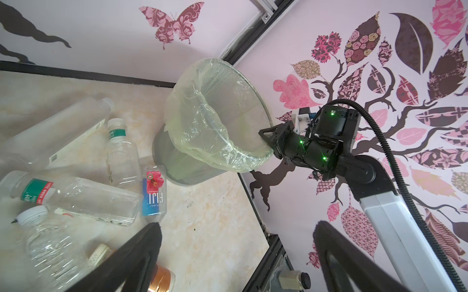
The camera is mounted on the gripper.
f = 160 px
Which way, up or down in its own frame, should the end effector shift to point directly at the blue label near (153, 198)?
down

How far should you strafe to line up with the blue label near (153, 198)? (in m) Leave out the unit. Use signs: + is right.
-0.194

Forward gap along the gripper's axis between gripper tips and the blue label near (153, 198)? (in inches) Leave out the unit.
9.0

